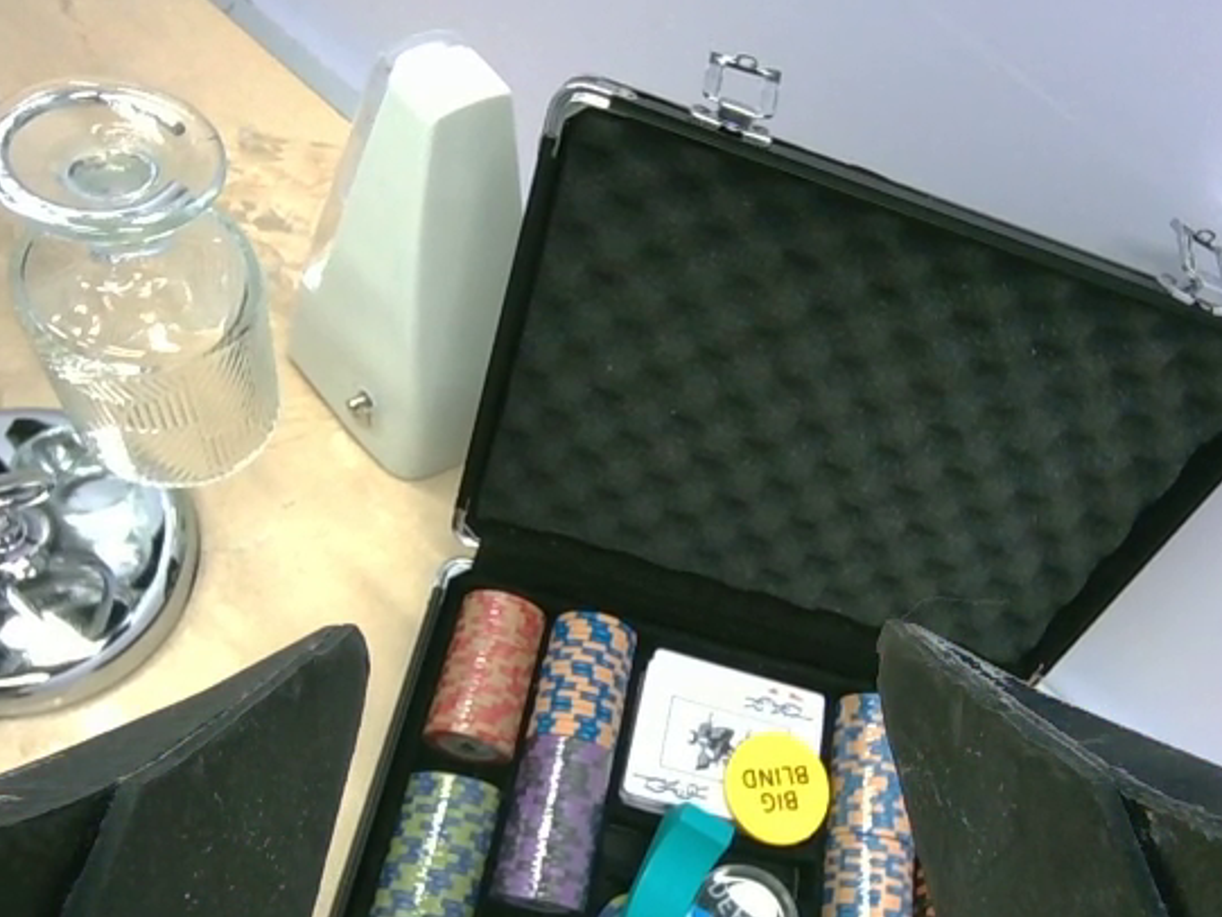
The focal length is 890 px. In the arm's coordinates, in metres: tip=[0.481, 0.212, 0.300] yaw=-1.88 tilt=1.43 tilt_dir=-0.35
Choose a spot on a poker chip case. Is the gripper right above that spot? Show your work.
Poker chip case: at (802, 405)
Where the gripper would land: (474, 888)
Offset right in the image ≈ 0.108 m
Offset up in the image ≈ 0.176 m
Image right, in the arm's axes = (cos(yaw), sin(yaw)) = (cos(-1.88), sin(-1.88)) = (-0.304, -0.953)
Image up, in the arm's axes = (-sin(yaw), cos(yaw)) = (0.953, -0.304)
Move = offset right · image right + offset up · image up = 0.108 · (-0.304, -0.953) + 0.176 · (0.953, -0.304) = (0.135, -0.156) m
New position = tip + move = (0.481, 0.212) + (0.135, -0.156) = (0.616, 0.056) m
Length of the move = √(0.135² + (-0.156)²) = 0.206 m
Lined up (within 0.02 m)? 0.206 ≥ 0.02, so no
